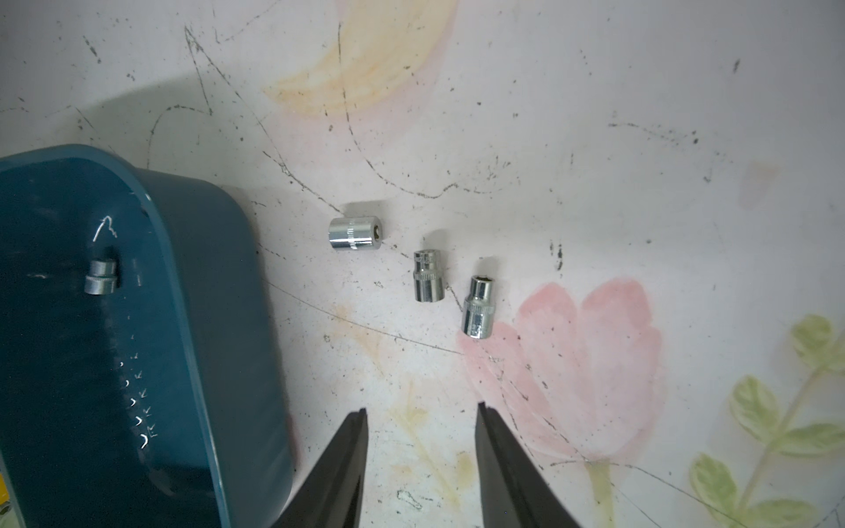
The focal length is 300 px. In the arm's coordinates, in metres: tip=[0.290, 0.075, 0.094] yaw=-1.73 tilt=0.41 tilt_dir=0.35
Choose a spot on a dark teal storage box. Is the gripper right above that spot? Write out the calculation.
Dark teal storage box: pixel (145, 433)
Spot straight below the gripper: (448, 334)
Offset right in the image: about -0.243 m
Offset up in the image: about -0.099 m
Image right, in the arm's axes = (cos(yaw), sin(yaw)) = (cos(-1.73), sin(-1.73)) = (-0.159, -0.987)
Image up, in the arm's axes = (-sin(yaw), cos(yaw)) = (0.987, -0.159)
Move = offset right * image right + offset up * image up = -0.243 * (-0.159, -0.987) + (-0.099) * (0.987, -0.159) = (-0.059, 0.256) m
New position = tip + move = (0.290, 0.075) + (-0.059, 0.256) = (0.231, 0.331) m
Length of the move = sqrt((-0.059)^2 + 0.256^2) = 0.263 m
Lined up (within 0.02 m)? 0.263 >= 0.02, so no
